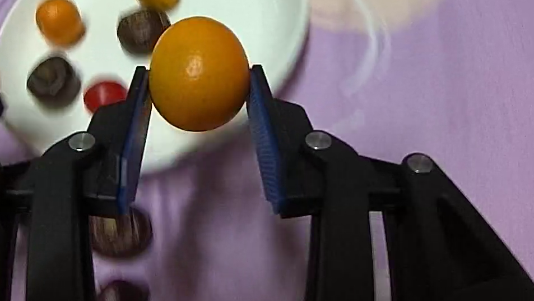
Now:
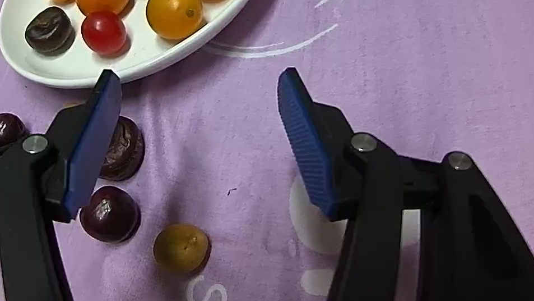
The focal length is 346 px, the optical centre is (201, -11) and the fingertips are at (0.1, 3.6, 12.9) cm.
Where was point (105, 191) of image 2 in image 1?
[114, 283]
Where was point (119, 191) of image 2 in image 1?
[127, 283]
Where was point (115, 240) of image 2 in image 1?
out of view
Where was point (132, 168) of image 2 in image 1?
[141, 254]
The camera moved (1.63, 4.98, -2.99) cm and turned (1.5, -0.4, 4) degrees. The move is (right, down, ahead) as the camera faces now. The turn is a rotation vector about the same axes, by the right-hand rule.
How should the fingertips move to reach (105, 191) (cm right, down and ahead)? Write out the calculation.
Match in image 1: (114, 283)
Lens distortion: too large to triangulate
Depth ≈ 14.9 cm
Right of the camera ≈ -4.9 cm
Down from the camera ≈ 10.3 cm
Offset = (right, down, depth) − fingertips = (-4.9, 10.3, 14.9) − (0.1, 3.6, 12.9) = (-5.0, 6.7, 2.0) cm
Between the fingers? no
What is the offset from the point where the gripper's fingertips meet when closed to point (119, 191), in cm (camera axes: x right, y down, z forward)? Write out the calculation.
Match in image 1: (127, 283)
Lens distortion: too large to triangulate
Depth ≈ 15.1 cm
Right of the camera ≈ -4.2 cm
Down from the camera ≈ 10.3 cm
Offset = (right, down, depth) − fingertips = (-4.2, 10.3, 15.1) − (0.1, 3.6, 12.9) = (-4.3, 6.7, 2.2) cm
Between the fingers? no
